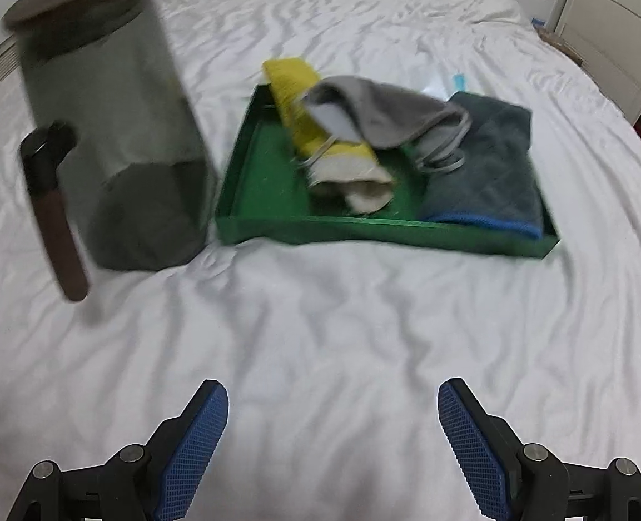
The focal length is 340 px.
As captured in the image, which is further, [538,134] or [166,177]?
[538,134]

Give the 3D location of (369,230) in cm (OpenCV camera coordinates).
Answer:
(3.8, -2.4, 27.3)

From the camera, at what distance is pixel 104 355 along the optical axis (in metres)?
0.213

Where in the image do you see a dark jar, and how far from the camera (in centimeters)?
[117,135], 17.2 centimeters

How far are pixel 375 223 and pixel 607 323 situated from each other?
24.3 centimetres

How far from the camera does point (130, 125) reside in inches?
6.87

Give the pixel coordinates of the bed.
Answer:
(327, 313)

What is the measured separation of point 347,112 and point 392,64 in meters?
0.260

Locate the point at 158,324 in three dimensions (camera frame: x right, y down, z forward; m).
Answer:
(-0.115, 0.044, 0.229)

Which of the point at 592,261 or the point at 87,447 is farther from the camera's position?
the point at 592,261

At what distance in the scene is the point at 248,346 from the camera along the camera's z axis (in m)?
0.224

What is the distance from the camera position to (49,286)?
24.0 cm

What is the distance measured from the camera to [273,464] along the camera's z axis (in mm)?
182

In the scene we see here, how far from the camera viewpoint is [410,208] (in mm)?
315

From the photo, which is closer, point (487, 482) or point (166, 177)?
point (487, 482)

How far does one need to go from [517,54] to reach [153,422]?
94.1 centimetres

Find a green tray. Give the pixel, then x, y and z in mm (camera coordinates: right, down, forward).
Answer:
[322, 231], at (2, -23, 274)

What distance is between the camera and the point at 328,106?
31.5 cm

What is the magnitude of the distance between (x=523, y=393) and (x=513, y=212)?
0.145 m

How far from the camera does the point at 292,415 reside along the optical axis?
0.200 meters
